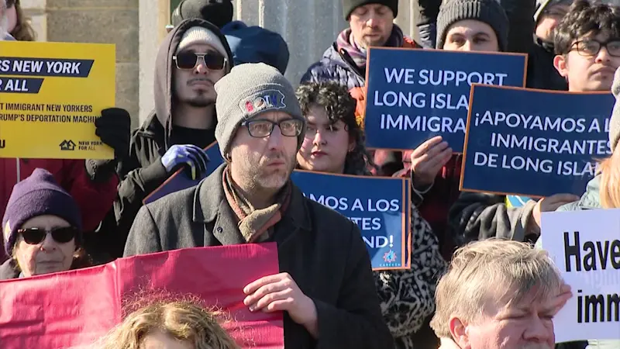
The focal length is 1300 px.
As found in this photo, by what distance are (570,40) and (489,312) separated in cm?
237

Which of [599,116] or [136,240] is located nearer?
[136,240]

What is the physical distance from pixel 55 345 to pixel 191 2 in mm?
3429

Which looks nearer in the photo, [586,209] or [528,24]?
[586,209]

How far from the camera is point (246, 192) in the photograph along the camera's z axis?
4.78 m

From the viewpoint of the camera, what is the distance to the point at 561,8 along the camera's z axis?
6.91 metres

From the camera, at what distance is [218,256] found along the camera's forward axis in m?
4.52

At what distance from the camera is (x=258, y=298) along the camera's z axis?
176 inches

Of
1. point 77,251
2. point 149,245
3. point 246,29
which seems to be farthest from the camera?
point 246,29

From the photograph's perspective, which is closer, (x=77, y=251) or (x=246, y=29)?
(x=77, y=251)

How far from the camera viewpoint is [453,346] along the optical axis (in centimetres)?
406

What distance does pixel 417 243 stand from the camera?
232 inches

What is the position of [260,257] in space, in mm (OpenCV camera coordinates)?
(-171, 289, 4523)

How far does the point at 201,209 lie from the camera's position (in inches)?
188

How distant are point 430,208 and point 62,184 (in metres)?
1.77

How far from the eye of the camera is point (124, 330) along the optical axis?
3447 mm

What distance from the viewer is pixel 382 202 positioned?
5.93 meters

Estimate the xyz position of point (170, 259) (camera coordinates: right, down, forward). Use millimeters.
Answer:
(-480, 291, 4480)

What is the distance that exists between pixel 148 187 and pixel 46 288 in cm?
139

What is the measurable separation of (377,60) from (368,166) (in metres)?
0.53

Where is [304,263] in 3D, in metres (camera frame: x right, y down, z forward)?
(-0.02, 0.32, 4.72)

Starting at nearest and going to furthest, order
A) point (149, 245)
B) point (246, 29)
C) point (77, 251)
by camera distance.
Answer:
point (149, 245), point (77, 251), point (246, 29)

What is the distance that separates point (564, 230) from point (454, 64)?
1.62 m
